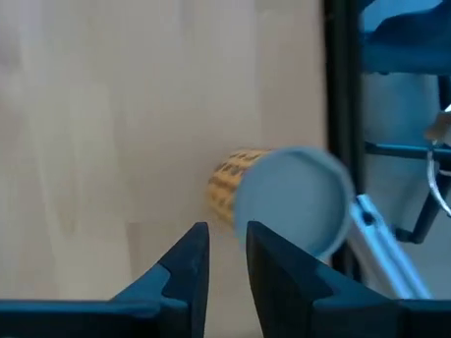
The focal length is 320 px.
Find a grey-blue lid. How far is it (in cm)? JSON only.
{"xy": [295, 195], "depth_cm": 16.2}
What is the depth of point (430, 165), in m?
0.975
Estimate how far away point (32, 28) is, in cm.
18.1
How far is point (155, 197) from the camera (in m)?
0.207
